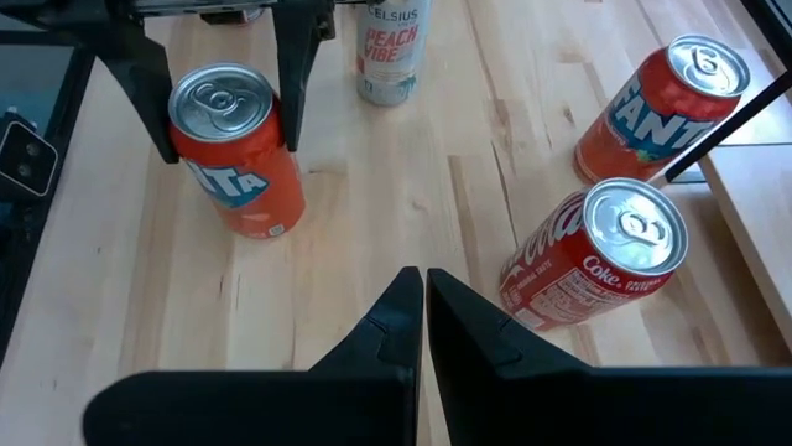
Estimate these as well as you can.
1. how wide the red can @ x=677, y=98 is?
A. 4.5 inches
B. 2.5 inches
B. 2.5 inches
